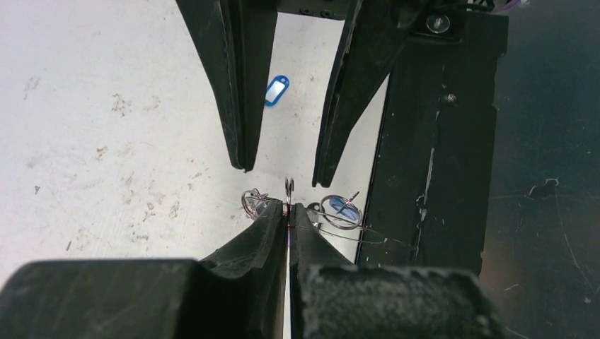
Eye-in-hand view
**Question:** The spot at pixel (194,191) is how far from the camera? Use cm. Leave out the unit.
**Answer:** 38.1

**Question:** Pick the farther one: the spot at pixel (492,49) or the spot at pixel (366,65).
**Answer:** spot at pixel (492,49)

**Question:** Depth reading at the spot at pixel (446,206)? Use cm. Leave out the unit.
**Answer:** 35.5

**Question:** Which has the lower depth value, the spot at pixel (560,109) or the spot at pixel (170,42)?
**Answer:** spot at pixel (560,109)

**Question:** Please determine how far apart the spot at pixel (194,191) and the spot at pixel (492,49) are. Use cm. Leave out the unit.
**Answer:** 42.5

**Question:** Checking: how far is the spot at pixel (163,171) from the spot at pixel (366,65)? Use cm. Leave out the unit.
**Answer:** 35.2

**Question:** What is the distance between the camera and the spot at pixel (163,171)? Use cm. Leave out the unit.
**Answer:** 39.0

